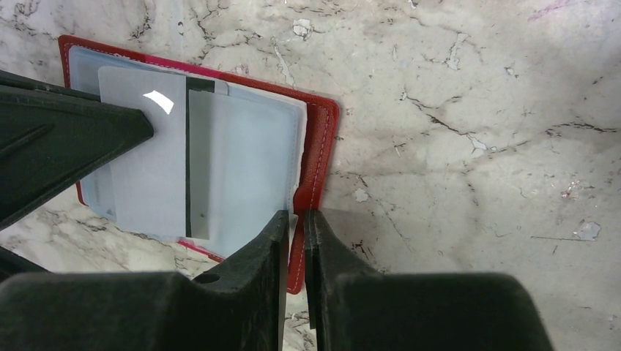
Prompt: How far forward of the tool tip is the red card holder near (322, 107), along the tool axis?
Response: Approx. 2.5 centimeters.

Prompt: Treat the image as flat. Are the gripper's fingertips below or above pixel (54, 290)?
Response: The gripper's fingertips appear above pixel (54, 290) in the image.

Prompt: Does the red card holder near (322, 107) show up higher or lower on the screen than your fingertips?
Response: The red card holder near (322, 107) is higher in the photo.

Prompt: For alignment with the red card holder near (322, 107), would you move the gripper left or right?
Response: My answer: right.

